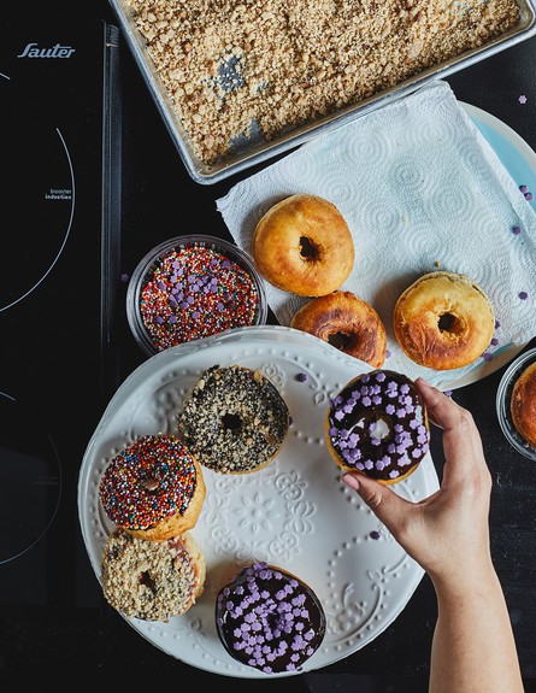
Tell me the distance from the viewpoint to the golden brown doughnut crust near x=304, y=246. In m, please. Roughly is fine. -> Approximately 0.96 metres.
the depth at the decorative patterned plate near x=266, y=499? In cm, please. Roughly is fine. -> The camera is 87 centimetres from the decorative patterned plate near x=266, y=499.
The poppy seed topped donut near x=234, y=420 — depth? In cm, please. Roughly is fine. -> 89 centimetres or so.
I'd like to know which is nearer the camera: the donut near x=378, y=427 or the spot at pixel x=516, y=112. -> Going with the donut near x=378, y=427.
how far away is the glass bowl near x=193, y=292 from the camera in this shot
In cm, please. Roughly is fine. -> The camera is 95 centimetres from the glass bowl near x=193, y=292.
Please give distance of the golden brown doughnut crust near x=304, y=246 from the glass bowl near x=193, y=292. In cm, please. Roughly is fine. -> Close to 10 centimetres.
